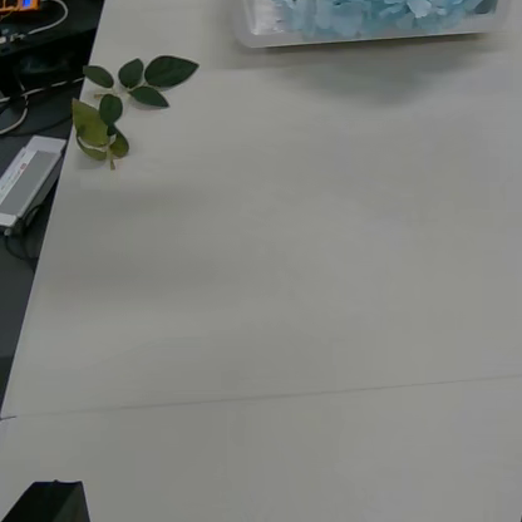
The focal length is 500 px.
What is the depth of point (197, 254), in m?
0.516
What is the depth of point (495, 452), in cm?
39.9
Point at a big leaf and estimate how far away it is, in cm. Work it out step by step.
Pixel: (166, 69)
Endpoints: (144, 71), (193, 71)
Span in pixels = 193 - 144 = 49 px
Real span ~ 6.7 cm
Distance from the camera = focal length * real span / span in pixels = 500 * 6.7 / 49 = 68.4 cm
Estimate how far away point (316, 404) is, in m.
0.427
